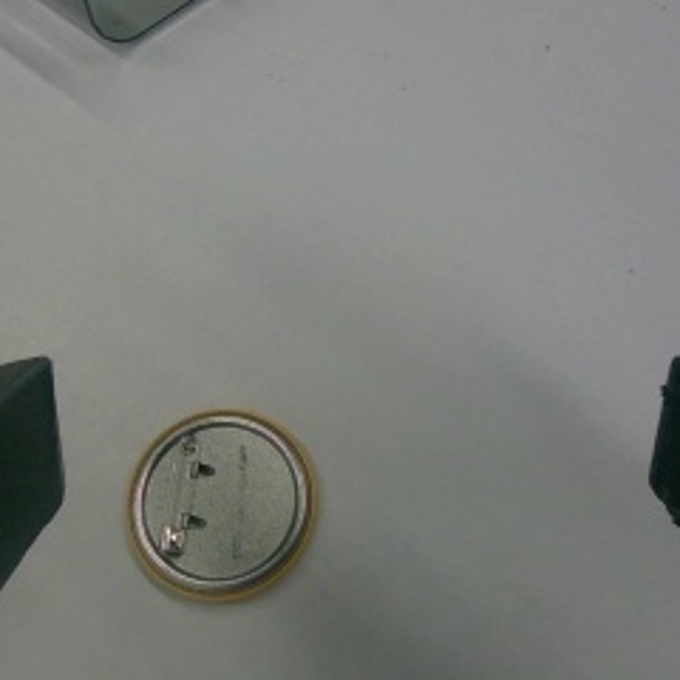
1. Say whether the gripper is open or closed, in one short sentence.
The gripper is open.
2. From this vantage point, how far off is the round pin badge at pixel (219, 508) in centimeters?
14.6 centimeters
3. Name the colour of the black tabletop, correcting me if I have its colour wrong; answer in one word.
White
4. For a 9 centimeters opening, is the round pin badge at pixel (219, 508) narrow enough?
yes
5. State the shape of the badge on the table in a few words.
Round and flat
